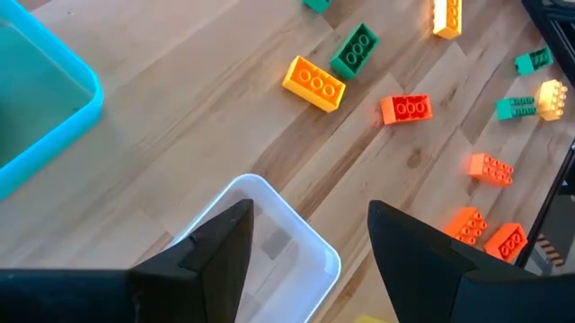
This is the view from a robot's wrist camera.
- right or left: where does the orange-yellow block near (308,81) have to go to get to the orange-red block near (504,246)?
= right
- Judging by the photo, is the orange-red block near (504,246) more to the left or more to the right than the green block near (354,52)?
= right
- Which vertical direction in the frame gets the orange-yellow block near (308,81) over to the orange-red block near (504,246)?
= down
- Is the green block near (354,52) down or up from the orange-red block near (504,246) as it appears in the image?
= up
